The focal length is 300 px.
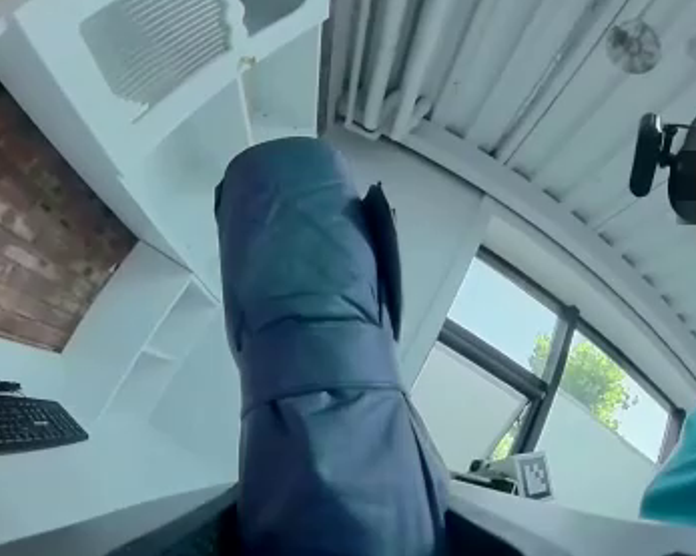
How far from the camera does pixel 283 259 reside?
0.11m

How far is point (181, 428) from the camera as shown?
3.265ft

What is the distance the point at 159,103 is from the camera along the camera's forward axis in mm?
421

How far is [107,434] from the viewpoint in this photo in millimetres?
588

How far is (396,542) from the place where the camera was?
0.06 m

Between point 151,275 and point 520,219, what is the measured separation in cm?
196.9

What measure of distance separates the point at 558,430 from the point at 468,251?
1.37m

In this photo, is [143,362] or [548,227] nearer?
[143,362]

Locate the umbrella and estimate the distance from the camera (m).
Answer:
(323,492), 0.069 m

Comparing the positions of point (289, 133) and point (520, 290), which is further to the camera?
point (520, 290)

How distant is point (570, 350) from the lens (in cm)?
189.0

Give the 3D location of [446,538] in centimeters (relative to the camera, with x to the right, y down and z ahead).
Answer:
(3.3, 8.0, 7.1)

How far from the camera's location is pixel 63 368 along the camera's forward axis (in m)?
0.63

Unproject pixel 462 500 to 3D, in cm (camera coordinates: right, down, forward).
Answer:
(3.9, 7.2, 8.0)

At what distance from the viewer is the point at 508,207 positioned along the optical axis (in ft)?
6.00

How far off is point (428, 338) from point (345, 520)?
145.7 cm

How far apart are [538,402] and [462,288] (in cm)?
90.4

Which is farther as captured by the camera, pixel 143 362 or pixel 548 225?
pixel 548 225
